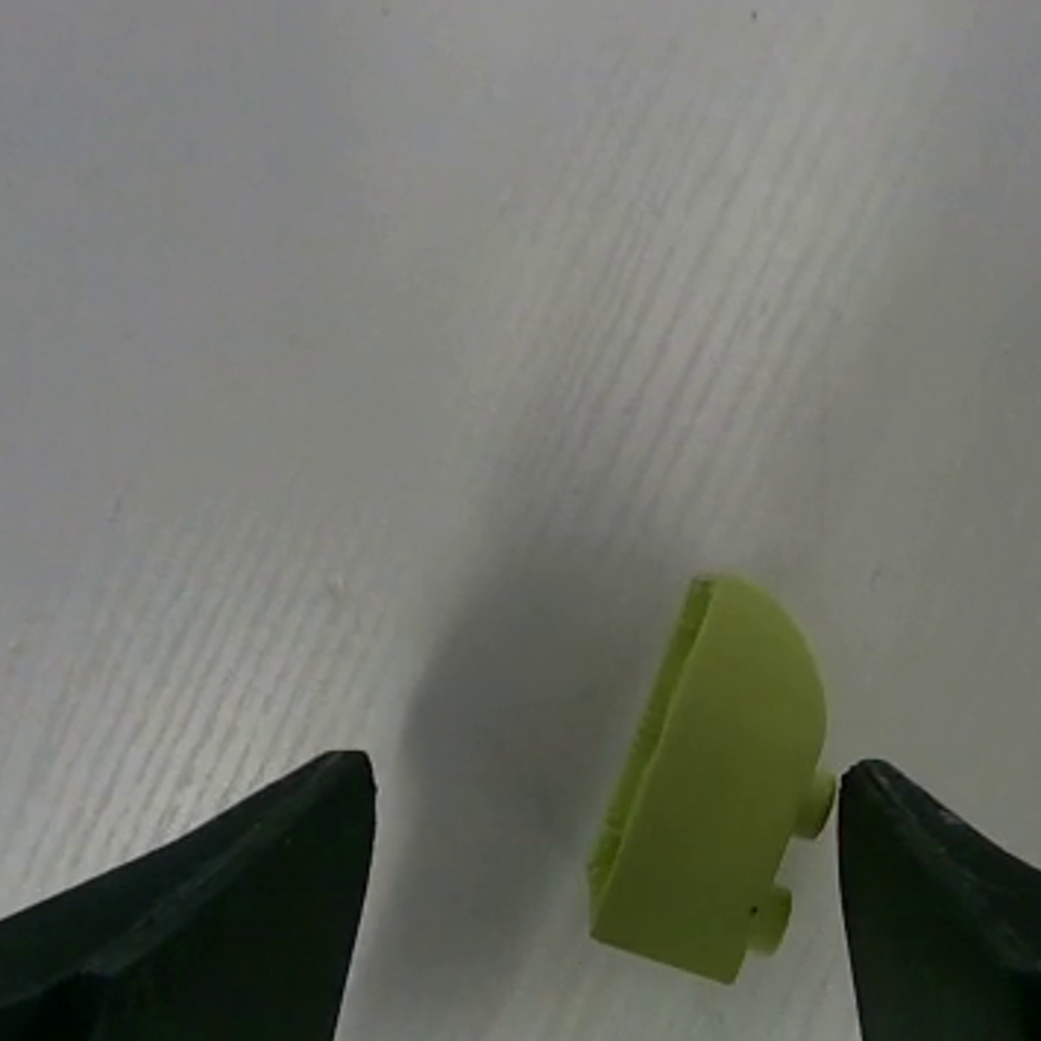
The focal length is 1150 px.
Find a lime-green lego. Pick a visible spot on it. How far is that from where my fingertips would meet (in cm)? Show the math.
Where the fingertips would meet: pixel (596, 782), depth: about 14.9 cm
Lime-green lego: pixel (716, 781), depth: about 13.7 cm
Ahead = object depth - fingertip depth = 13.7 - 14.9 = -1.2 cm
Right of the fingertips: about 1.5 cm
Down from the fingertips: about -0.1 cm
Straight-line distance = sqrt(ahead^2 + right^2 + down^2) = sqrt((-1.2)^2 + 1.5^2 + (-0.1)^2) = 1.9 cm
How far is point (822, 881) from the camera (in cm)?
16.8
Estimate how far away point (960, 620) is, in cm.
16.7
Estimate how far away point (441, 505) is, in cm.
16.0
